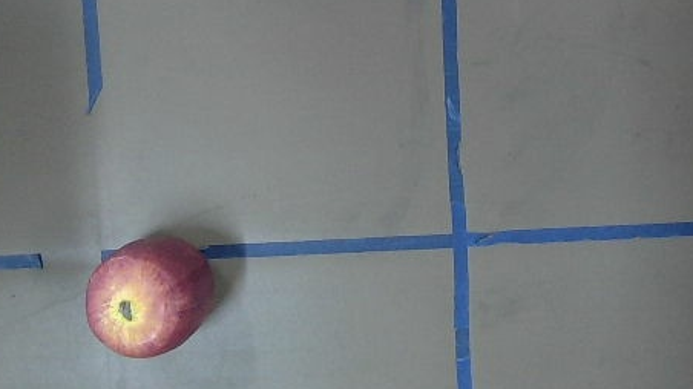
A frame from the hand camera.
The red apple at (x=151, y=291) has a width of 3 inches.
